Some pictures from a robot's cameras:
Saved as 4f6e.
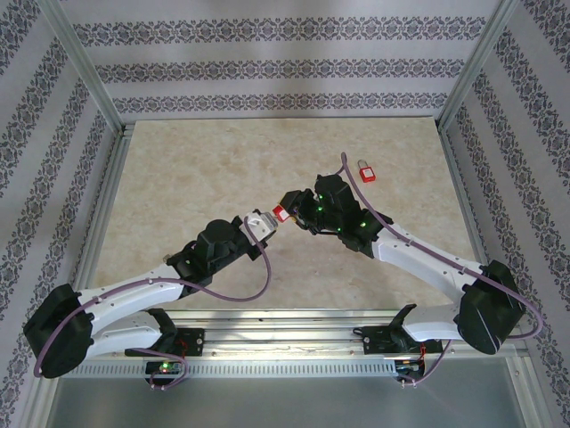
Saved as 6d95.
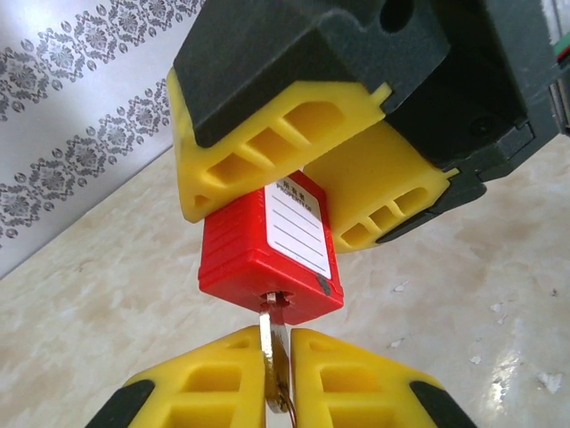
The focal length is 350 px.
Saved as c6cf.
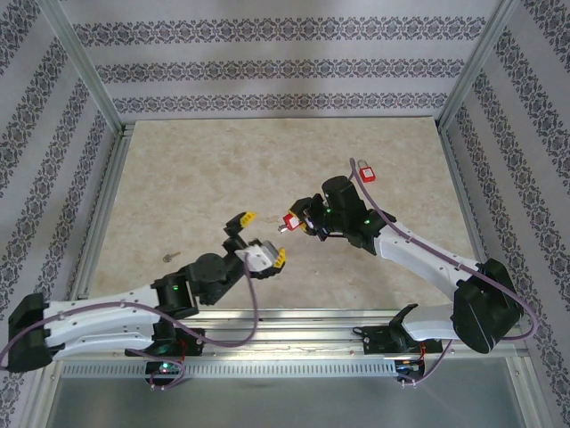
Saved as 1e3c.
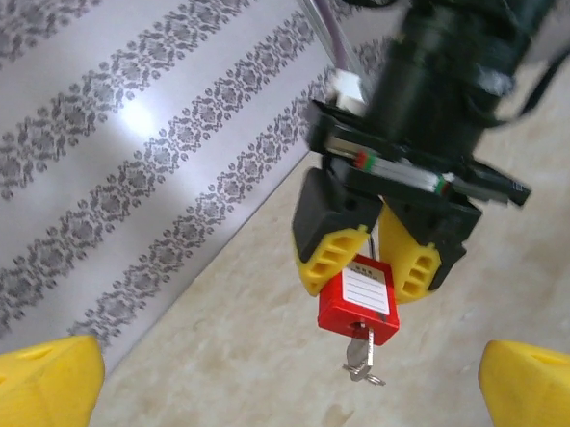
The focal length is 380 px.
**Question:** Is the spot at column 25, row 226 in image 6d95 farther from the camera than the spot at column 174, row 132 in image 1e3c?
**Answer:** No

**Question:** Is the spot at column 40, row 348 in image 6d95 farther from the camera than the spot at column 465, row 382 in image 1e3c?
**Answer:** Yes

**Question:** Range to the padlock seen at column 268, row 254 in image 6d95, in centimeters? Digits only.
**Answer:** 8.2

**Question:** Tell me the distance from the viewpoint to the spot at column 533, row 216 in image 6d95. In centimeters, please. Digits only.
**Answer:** 31.7

